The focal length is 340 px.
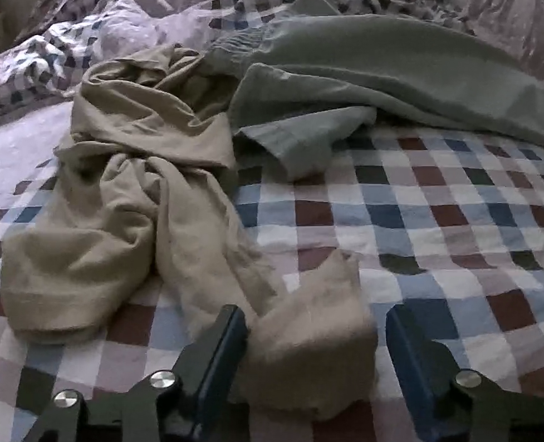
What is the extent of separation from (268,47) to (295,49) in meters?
0.027

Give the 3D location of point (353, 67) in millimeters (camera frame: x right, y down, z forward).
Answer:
(79, -154, 313)

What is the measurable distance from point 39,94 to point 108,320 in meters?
0.555

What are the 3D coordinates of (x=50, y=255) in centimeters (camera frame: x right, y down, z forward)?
(-12.8, 1.9, 16.7)

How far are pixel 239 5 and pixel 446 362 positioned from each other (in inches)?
25.47

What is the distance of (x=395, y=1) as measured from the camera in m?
0.558

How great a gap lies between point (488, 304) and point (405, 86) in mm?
240

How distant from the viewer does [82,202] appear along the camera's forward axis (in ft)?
0.778

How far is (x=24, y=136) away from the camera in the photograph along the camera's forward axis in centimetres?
40.9

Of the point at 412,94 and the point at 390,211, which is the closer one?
the point at 390,211

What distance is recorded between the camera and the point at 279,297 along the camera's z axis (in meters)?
0.159

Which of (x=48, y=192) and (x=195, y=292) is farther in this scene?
(x=48, y=192)

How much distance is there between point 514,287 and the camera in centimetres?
15.7

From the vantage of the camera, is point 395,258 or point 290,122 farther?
point 290,122

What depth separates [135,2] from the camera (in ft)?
1.915

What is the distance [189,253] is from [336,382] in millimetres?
92

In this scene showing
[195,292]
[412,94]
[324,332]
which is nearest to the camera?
[324,332]

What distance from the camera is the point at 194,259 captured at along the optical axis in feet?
0.535

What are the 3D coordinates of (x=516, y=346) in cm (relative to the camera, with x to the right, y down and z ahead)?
(11.8, 6.2, 12.8)

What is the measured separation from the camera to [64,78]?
49.5 centimetres

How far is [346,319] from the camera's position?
0.117 metres

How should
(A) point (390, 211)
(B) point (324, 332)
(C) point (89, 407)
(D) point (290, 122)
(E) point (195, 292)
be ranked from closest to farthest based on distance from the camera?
(C) point (89, 407) < (B) point (324, 332) < (E) point (195, 292) < (A) point (390, 211) < (D) point (290, 122)

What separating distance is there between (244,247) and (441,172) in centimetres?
18.9
